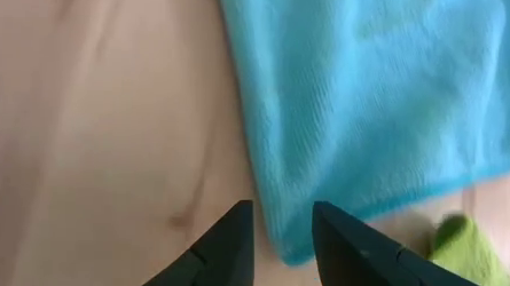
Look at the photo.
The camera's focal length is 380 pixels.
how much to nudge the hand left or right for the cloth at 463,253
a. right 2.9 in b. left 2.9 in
a
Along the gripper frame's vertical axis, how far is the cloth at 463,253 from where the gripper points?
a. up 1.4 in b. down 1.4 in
b
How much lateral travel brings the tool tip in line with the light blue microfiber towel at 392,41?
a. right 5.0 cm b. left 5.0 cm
a
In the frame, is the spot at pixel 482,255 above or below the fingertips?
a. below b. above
a
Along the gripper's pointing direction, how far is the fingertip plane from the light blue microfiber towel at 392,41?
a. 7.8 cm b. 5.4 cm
a
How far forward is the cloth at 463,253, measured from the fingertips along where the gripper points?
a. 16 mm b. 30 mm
b
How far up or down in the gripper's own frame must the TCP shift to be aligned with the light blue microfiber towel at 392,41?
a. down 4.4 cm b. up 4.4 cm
b
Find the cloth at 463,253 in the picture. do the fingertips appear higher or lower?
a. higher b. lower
a
